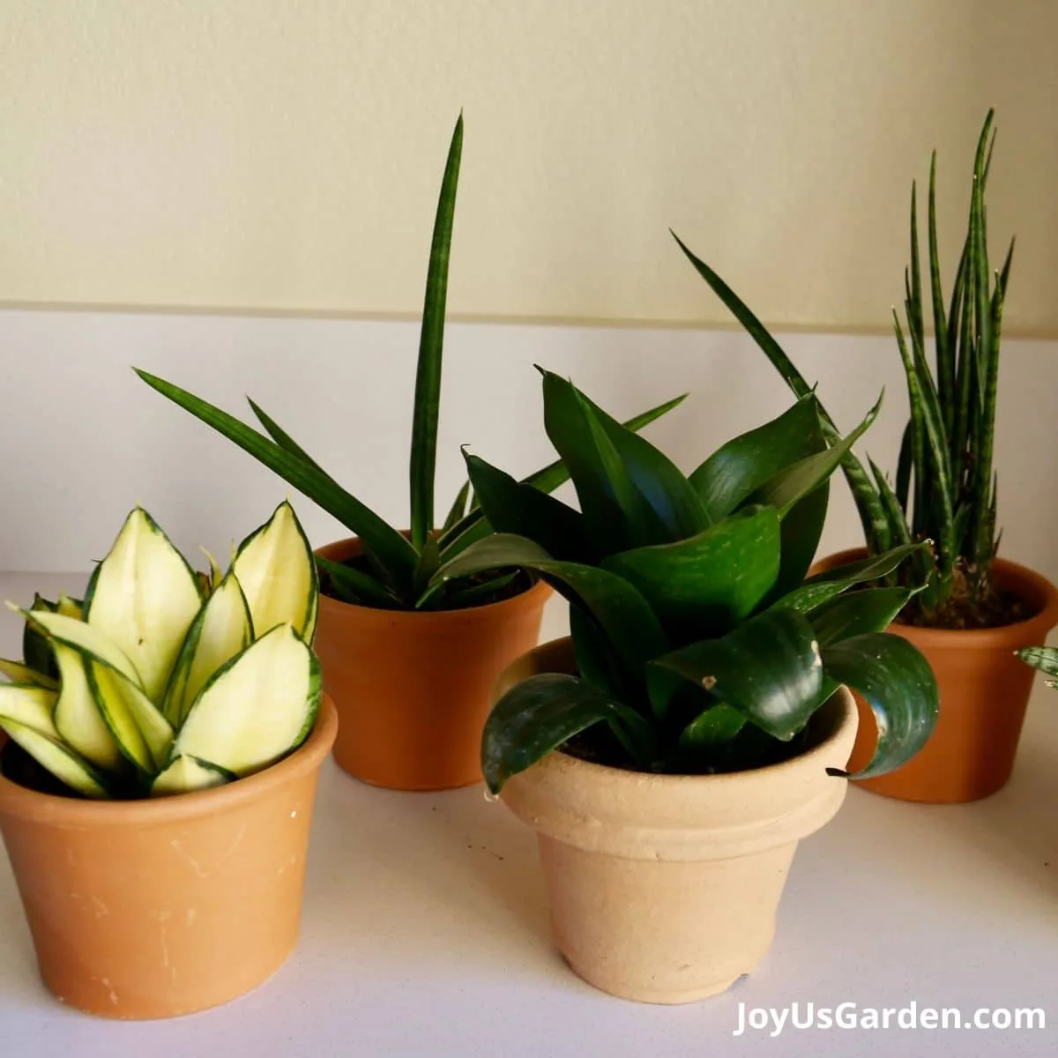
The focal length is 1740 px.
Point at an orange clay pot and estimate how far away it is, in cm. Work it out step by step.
Location: (417, 682)
Opposite edges: (337, 761), (541, 583)
Span in pixels = sqrt((541 - 337)^2 + (761 - 583)^2) = 271 px
Real span: about 11.5 cm
Distance from the camera = focal length * real span / span in pixels = 1740 * 11.5 / 271 = 73.8 cm
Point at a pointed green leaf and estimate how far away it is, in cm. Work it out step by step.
Location: (432, 351)
Opposite edges: (416, 548), (460, 113)
Span in pixels = sqrt((460 - 416)^2 + (548 - 113)^2) = 437 px
Real span: about 18.2 cm
Distance from the camera = focal length * real span / span in pixels = 1740 * 18.2 / 437 = 72.5 cm
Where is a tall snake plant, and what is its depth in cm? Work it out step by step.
Location: (382, 541)
Opposite edges: (386, 605), (458, 118)
Span in pixels = sqrt((458 - 386)^2 + (605 - 118)^2) = 492 px
Real span: about 20.7 cm
Distance from the camera = focal length * real span / span in pixels = 1740 * 20.7 / 492 = 73.2 cm
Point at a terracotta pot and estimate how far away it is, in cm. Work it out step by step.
Location: (671, 853)
Opposite edges: (547, 882), (839, 806)
Span in pixels = sqrt((839 - 547)^2 + (882 - 806)^2) = 302 px
Real span: about 10.6 cm
Distance from the camera = focal length * real span / span in pixels = 1740 * 10.6 / 302 = 61.1 cm
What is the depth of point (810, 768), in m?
0.598
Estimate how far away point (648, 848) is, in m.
0.595
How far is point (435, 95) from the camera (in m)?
0.872
